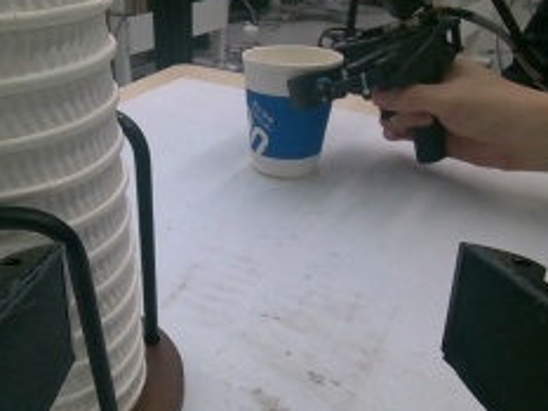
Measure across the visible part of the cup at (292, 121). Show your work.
Physical size ~ 10.9 cm
Opposite edges: (292, 45), (292, 177)
Size in pixels = 177 - 45 = 132 px
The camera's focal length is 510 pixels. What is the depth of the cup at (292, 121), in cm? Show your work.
Distance from the camera = focal length * physical size / size in pixels = 510 * 10.9 / 132 = 42.1 cm
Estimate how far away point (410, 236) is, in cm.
36.5
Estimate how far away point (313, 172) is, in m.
0.45
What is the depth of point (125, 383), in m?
0.21
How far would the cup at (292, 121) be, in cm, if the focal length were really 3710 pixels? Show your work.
Distance from the camera = focal length * physical size / size in pixels = 3710 * 10.9 / 132 = 306.4 cm
